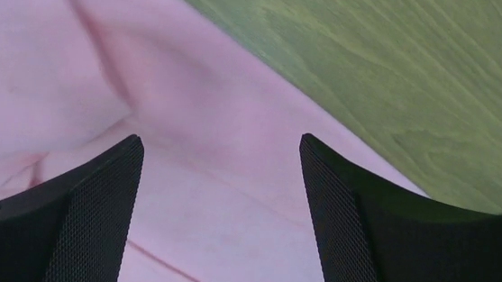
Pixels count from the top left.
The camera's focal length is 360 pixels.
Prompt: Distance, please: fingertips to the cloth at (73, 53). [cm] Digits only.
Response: 8.8

